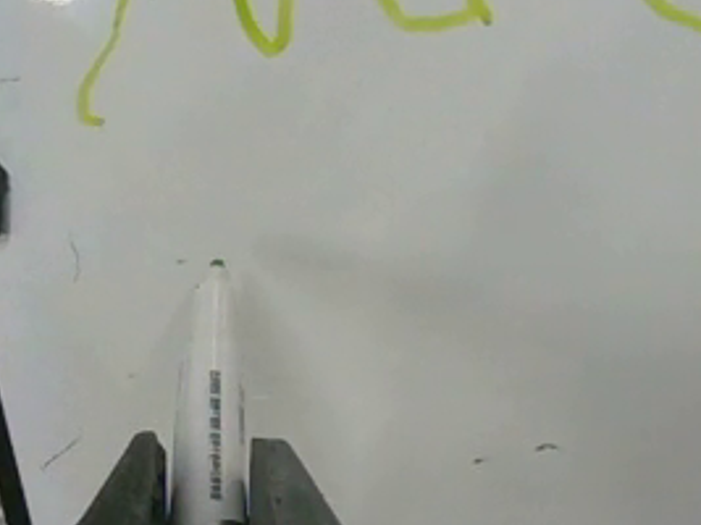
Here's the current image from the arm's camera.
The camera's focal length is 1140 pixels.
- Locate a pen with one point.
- (211, 347)
